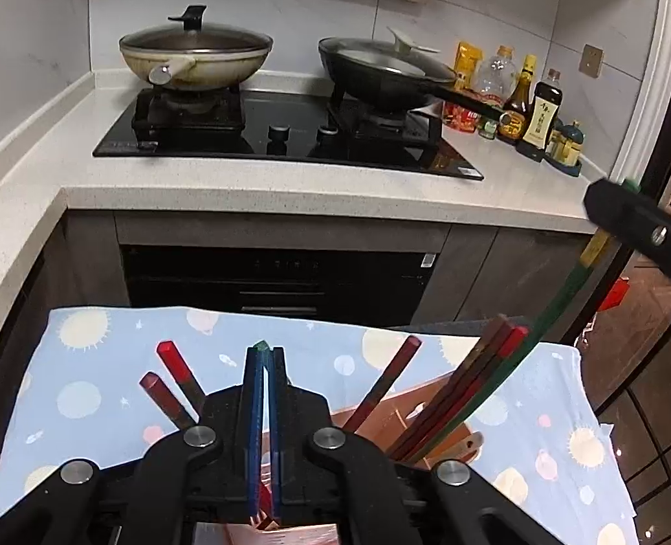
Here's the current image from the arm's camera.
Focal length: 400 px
**Question:** How far does the lidded wok at x=195, y=58 sit from the dark frying pan at x=385, y=74?
**Answer:** approx 362 mm

**Question:** How far does the dark frying pan at x=385, y=74 lie from the point of view of this shot?
**Answer:** Close to 711 mm.

**Question:** Along the viewing direction, how far away is the black hob at x=285, y=136?
**Answer:** The camera is 690 mm from the black hob at x=285, y=136.

**Question:** depth from camera for the surface at x=249, y=125
**Answer:** That's 770 mm.

